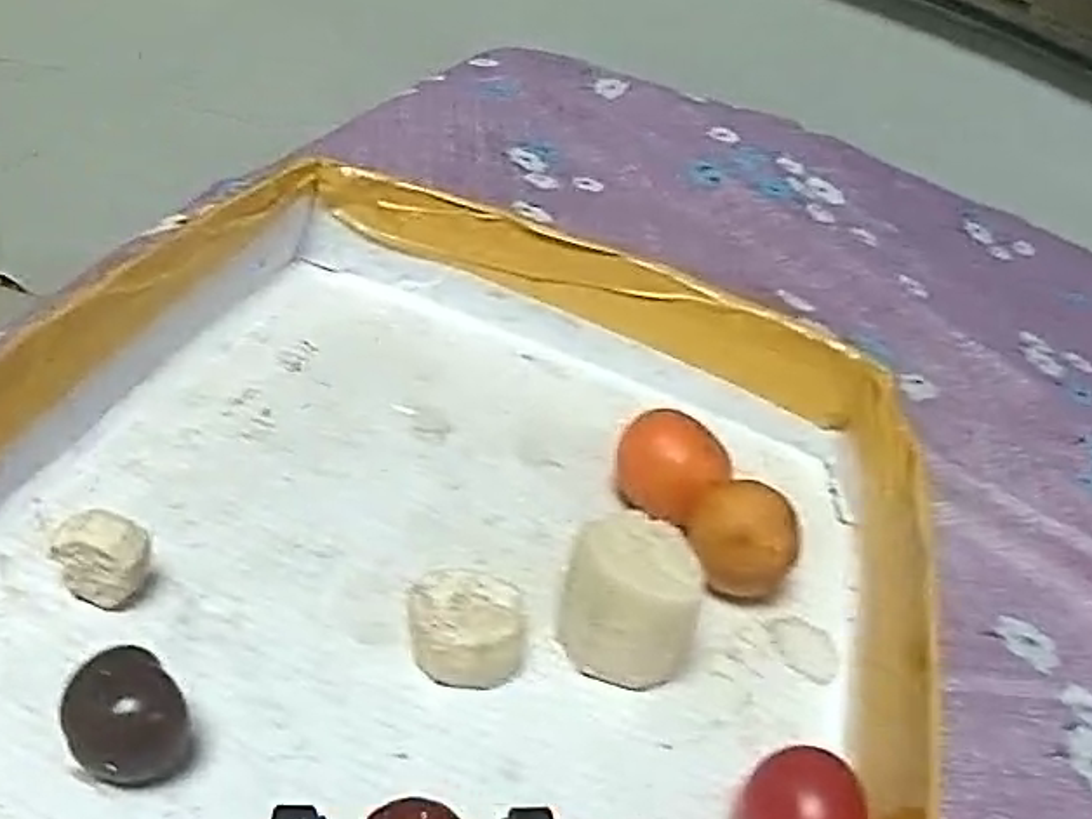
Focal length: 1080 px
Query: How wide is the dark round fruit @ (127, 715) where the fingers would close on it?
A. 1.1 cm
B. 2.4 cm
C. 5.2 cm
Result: B.
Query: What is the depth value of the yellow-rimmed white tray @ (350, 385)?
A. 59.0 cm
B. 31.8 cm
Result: B.
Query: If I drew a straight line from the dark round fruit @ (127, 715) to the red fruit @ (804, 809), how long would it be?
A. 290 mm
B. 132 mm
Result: B.
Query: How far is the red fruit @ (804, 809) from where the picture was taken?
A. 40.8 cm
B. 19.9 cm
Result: B.
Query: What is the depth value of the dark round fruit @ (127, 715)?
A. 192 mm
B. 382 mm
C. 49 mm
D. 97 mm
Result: A.
